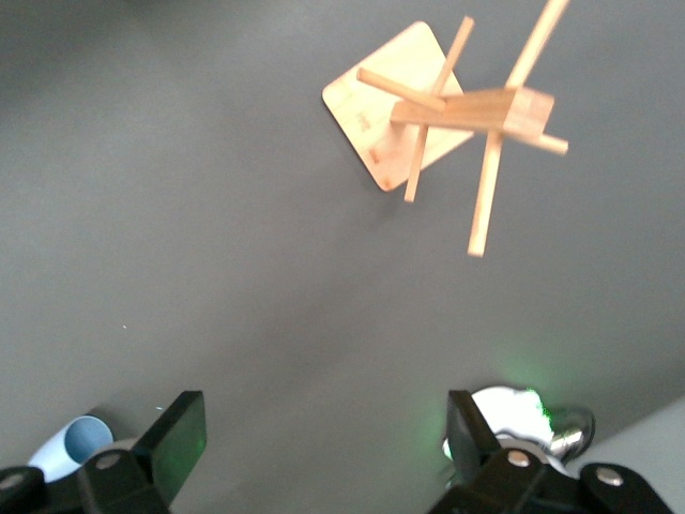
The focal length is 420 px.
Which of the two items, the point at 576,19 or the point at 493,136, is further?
the point at 576,19

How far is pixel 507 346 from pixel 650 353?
0.898 feet

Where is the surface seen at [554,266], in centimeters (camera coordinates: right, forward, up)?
(33.3, 65.7, -1.2)

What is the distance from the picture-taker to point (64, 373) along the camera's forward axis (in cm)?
62.9

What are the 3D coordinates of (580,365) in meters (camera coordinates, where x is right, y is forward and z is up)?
(0.413, 0.723, -0.188)

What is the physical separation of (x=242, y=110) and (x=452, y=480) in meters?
0.73

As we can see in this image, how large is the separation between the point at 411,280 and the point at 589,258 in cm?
29.2

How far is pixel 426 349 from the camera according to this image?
0.68 m

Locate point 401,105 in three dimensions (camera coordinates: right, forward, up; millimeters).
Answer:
(70, 512, 190)

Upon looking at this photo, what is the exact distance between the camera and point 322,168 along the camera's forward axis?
0.57 metres

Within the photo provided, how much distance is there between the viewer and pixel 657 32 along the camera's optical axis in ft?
1.84

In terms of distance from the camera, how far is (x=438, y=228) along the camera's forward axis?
61.7 cm

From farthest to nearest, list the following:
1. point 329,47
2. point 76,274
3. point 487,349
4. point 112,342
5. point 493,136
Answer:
point 487,349, point 112,342, point 76,274, point 329,47, point 493,136

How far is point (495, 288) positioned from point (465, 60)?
13.37 inches

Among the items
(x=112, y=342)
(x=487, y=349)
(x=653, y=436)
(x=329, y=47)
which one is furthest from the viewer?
(x=653, y=436)

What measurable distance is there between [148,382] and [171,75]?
455 millimetres

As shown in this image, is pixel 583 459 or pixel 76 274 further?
pixel 583 459

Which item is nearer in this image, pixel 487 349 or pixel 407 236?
pixel 407 236

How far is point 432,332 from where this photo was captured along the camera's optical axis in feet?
2.20

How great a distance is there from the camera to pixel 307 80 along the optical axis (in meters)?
0.54

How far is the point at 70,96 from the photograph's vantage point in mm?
512

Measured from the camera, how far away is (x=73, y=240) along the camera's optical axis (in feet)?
1.86

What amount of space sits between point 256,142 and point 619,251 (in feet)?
1.92
